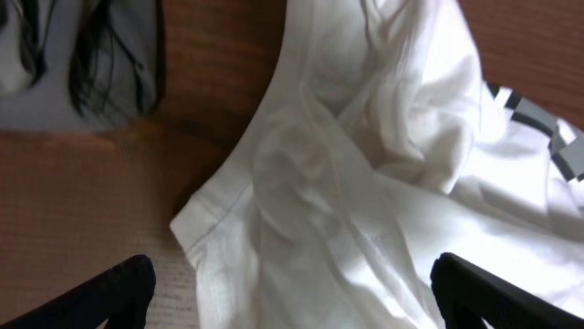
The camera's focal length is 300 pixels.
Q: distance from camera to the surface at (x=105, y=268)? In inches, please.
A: 6.0
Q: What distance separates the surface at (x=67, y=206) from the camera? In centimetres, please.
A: 15.1
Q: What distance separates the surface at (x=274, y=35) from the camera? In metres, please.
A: 0.174
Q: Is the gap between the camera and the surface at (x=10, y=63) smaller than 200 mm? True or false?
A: true
